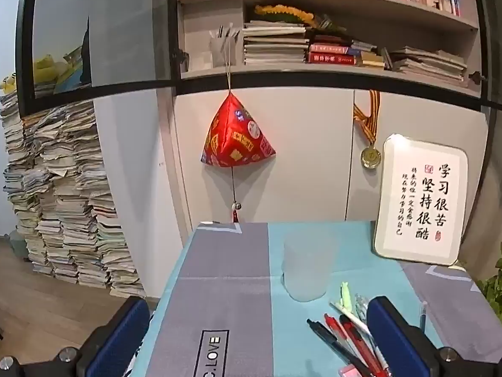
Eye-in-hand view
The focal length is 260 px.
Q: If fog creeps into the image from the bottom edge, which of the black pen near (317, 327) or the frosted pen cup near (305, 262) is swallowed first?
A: the black pen
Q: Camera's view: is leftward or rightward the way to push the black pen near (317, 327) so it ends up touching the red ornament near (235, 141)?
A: leftward
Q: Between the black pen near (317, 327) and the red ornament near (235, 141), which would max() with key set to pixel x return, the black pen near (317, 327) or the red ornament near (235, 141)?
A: the black pen
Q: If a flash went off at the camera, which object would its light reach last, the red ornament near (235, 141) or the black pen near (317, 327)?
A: the red ornament
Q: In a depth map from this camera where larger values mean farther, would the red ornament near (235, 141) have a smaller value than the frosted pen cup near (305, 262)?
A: no
